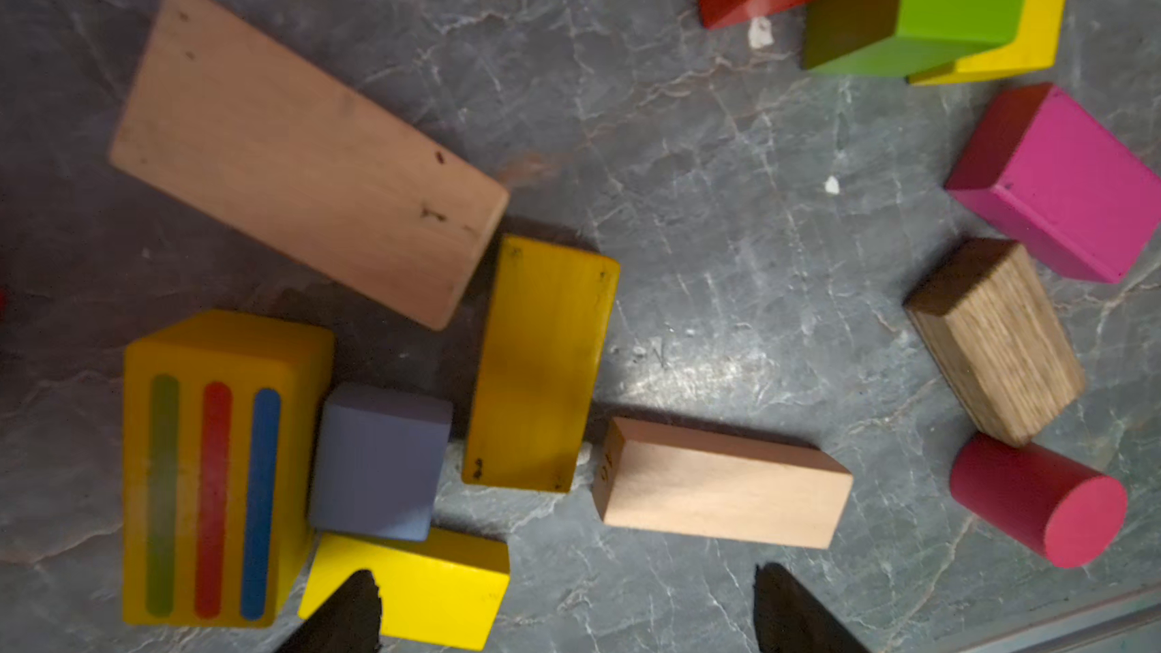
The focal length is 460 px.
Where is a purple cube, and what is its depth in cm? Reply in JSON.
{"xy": [384, 436], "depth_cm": 10.8}
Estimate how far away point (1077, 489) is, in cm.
13.5
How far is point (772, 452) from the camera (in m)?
0.137
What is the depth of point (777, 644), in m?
0.086
